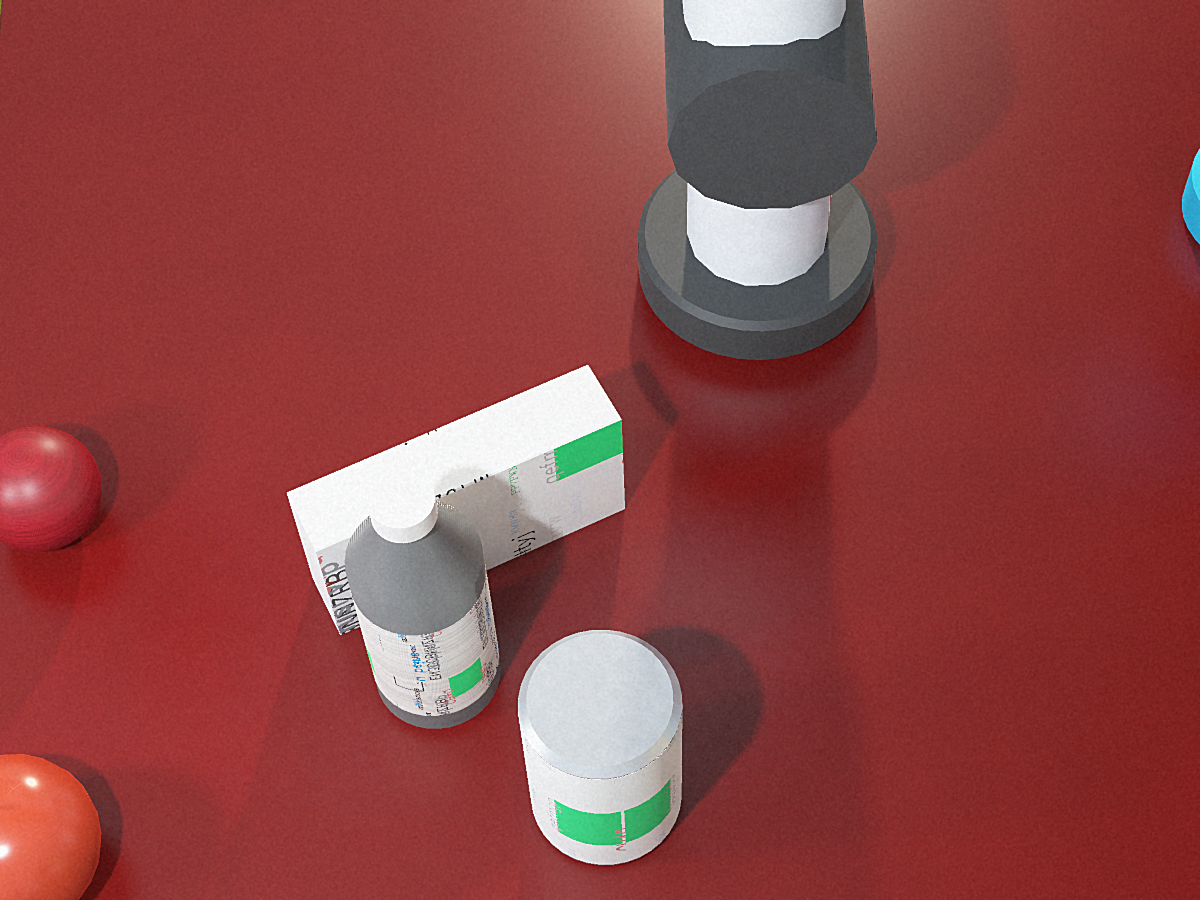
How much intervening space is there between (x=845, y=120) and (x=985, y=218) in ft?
0.758

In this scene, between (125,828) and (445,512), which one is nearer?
(445,512)

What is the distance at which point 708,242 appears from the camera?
3.629 ft

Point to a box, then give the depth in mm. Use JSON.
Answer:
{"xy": [486, 472], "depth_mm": 993}

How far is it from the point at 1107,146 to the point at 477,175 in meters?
0.381

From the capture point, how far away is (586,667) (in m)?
0.907

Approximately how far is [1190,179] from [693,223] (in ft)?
0.968

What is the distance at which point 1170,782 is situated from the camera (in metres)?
0.986

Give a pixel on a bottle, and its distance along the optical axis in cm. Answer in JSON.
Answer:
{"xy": [423, 604], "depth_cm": 91.3}

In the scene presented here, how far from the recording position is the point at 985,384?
44.04 inches

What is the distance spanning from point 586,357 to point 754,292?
10.2 centimetres

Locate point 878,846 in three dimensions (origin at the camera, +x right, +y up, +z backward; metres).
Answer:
(0.135, -0.192, -0.973)

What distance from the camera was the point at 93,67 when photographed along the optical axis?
1.272m

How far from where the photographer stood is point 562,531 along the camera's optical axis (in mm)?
1068

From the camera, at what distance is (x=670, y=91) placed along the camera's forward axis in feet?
3.285

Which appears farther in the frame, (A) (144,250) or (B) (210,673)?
(A) (144,250)

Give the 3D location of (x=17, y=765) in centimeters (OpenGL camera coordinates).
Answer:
(-27.1, -14.7, -93.4)

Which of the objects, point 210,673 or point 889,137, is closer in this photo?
point 210,673

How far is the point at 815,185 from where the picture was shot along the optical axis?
1.021 meters
